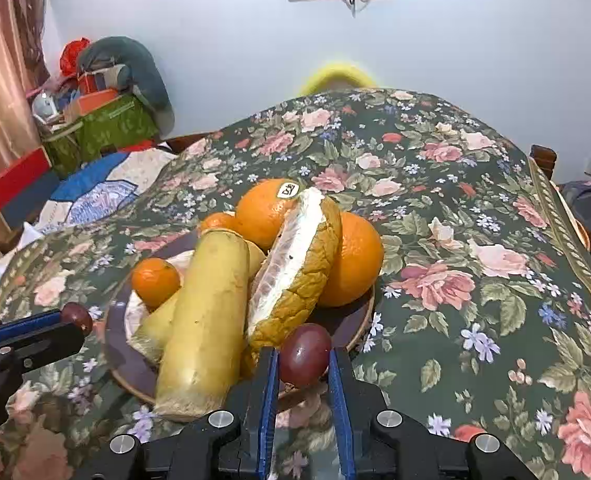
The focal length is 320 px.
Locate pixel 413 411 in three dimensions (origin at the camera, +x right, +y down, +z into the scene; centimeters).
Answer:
(6.1, 8.7, 14.2)

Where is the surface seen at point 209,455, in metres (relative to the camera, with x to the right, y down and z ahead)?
(-0.020, 0.048, 0.059)

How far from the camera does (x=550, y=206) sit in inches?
13.21

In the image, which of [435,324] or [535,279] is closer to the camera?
[435,324]

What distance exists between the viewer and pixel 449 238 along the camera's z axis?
26.2 centimetres

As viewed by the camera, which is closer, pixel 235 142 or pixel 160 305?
pixel 160 305

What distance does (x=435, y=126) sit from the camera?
456mm

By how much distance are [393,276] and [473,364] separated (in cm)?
8.7

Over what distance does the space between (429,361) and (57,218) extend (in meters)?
0.99

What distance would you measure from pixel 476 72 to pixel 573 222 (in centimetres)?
102.4

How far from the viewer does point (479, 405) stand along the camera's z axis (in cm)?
13.8

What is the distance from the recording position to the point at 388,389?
0.15m

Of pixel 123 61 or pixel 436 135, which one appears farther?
pixel 123 61

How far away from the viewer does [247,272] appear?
0.17m

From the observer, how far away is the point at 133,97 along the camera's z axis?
139.3cm

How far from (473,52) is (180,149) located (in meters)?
1.16

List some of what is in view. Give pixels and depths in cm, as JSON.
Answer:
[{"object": "round reddish-purple fruit", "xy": [307, 353], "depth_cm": 11.5}, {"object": "floral cloth", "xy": [492, 258], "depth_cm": 23.6}]

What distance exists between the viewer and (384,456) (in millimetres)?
61
